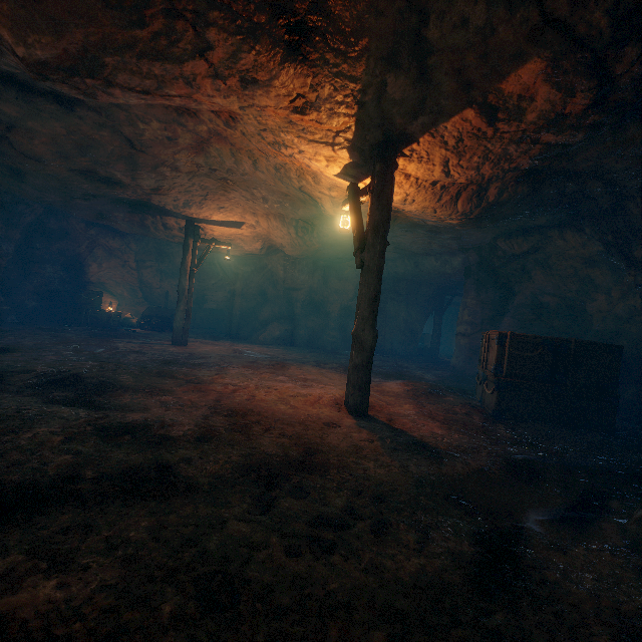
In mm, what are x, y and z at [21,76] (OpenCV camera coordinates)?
(-5028, -4102, 5391)

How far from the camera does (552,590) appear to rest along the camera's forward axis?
1.99 m

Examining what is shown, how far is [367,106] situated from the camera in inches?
192

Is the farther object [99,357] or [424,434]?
[99,357]

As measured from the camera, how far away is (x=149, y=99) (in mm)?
5246

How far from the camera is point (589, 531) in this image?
8.96ft

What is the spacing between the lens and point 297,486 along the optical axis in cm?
299

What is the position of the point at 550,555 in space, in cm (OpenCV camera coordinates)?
(167, 171, 234)

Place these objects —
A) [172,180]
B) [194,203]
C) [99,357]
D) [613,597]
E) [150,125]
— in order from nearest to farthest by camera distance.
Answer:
[613,597] → [150,125] → [99,357] → [172,180] → [194,203]

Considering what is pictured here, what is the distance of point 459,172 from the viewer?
6.09 meters

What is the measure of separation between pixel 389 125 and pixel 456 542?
5626mm

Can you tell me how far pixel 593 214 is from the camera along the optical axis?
27.0 ft

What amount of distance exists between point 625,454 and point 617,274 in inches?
250

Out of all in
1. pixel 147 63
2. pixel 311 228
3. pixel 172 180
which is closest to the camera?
pixel 147 63

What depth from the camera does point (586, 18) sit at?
321 cm

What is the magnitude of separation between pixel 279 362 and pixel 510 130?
7.38 m

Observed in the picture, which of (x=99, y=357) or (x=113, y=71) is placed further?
(x=99, y=357)

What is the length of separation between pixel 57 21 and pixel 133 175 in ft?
18.3

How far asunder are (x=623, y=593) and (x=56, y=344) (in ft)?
37.2

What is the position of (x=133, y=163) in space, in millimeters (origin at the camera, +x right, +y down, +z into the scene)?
(-4749, -4011, 8148)

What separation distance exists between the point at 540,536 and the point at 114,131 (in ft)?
31.4

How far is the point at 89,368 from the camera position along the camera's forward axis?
20.5 ft

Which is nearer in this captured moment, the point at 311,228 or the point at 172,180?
the point at 172,180
